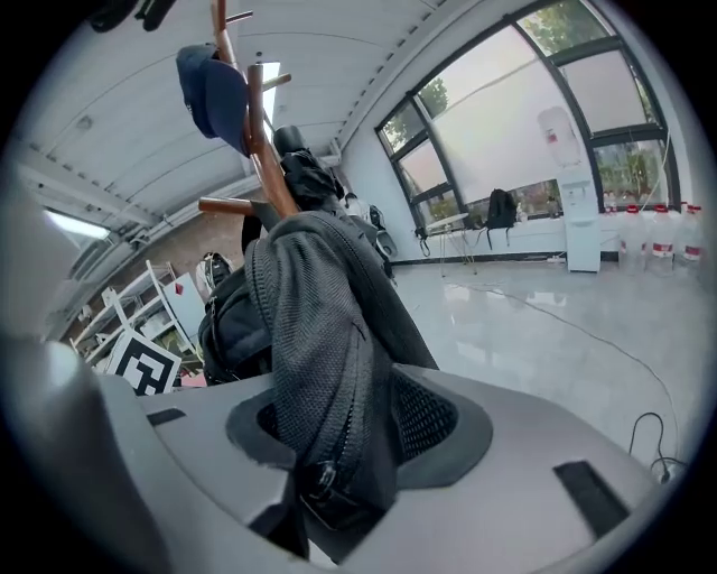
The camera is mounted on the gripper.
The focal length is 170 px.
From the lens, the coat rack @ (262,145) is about 0.5 feet away.
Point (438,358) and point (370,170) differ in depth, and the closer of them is point (438,358).
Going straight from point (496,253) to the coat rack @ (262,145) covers 7.7 feet.
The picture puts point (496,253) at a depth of 5.5 feet.
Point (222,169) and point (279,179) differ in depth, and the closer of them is point (279,179).
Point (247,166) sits 6.8 feet from the camera.
